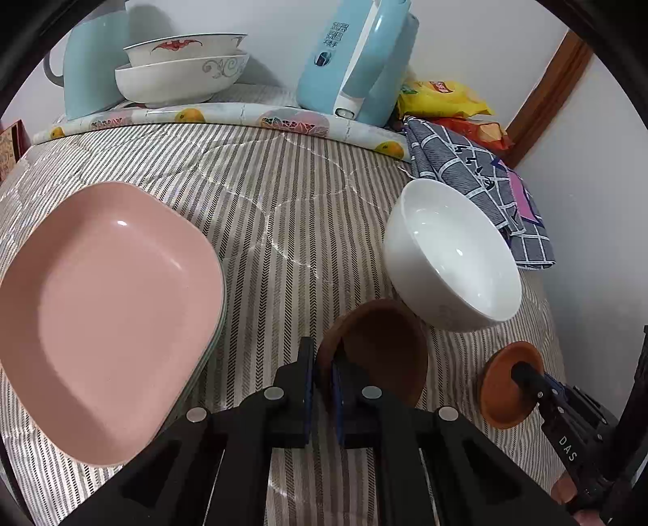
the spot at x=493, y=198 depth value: 26.3 centimetres
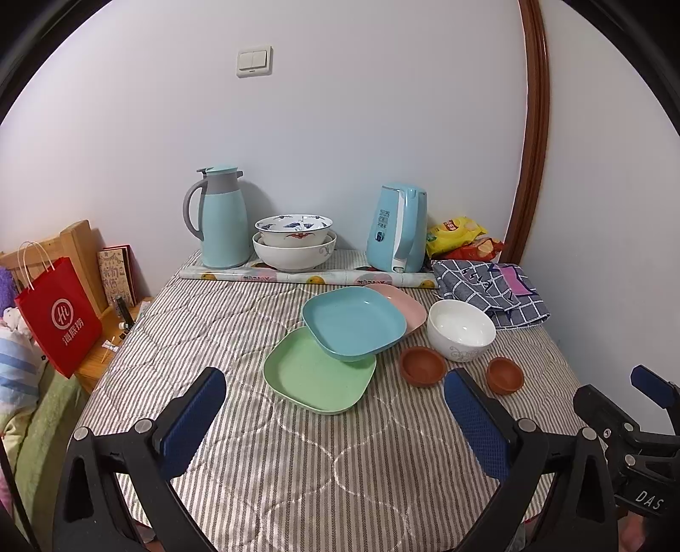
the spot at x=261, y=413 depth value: 30.5 centimetres
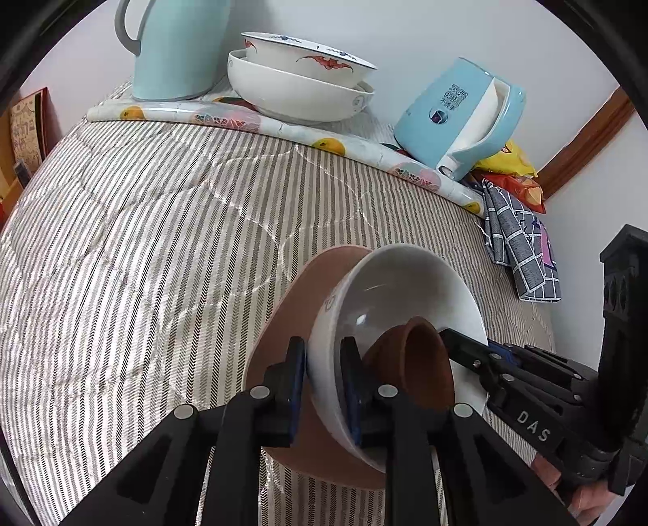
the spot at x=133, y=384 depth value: 11.4 centimetres
